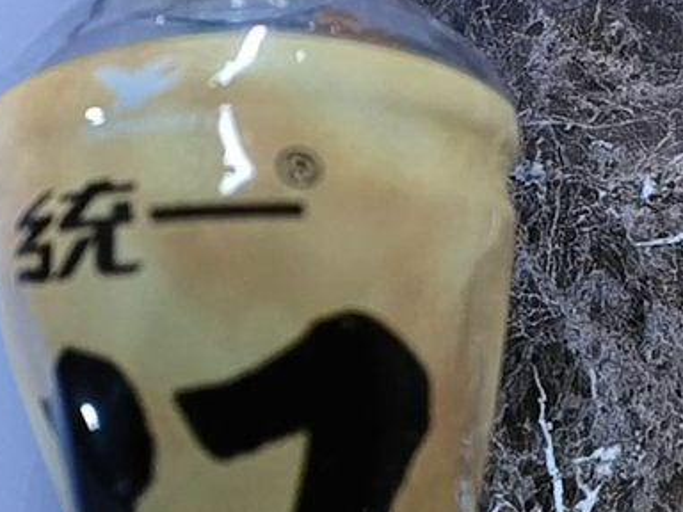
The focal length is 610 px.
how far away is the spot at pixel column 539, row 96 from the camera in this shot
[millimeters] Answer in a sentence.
From the lens, the spot at pixel column 539, row 96 is about 428 millimeters away.

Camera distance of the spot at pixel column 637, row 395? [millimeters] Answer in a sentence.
The spot at pixel column 637, row 395 is at a depth of 307 millimeters.

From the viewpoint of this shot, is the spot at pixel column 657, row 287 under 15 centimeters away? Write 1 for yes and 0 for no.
0

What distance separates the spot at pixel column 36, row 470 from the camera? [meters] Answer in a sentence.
From the viewpoint of this photo, the spot at pixel column 36, row 470 is 0.562 meters away.

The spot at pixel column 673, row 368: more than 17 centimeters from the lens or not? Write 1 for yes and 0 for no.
1

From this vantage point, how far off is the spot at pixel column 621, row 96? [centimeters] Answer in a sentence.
From the viewpoint of this photo, the spot at pixel column 621, row 96 is 38.7 centimeters away.

